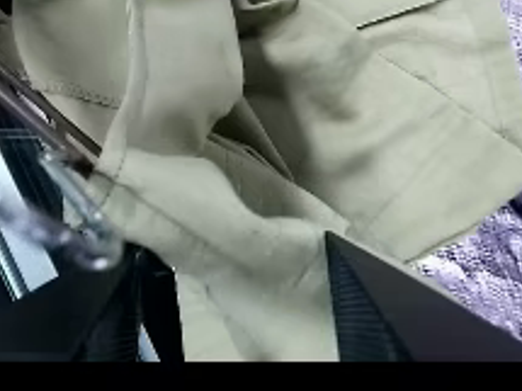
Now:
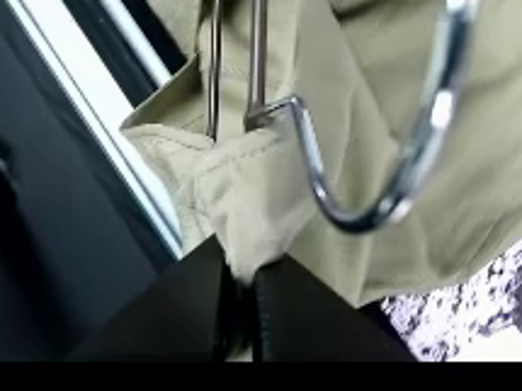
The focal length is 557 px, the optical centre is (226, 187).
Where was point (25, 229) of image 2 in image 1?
out of view
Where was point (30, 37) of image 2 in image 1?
out of view
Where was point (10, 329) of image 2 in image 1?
out of view
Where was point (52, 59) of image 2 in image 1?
out of view
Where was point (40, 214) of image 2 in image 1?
out of view
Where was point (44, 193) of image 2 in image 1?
out of view
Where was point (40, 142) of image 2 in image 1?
out of view
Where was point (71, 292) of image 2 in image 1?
out of view
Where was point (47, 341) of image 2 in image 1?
out of view
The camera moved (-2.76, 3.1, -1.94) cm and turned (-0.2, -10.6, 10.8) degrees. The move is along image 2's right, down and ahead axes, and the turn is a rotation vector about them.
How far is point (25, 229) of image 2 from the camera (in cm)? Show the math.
Match in image 1: out of view, so can't triangulate
Depth ≈ 50.0 cm
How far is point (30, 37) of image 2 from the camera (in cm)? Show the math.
Match in image 1: out of view, so can't triangulate
Depth ≈ 48.1 cm
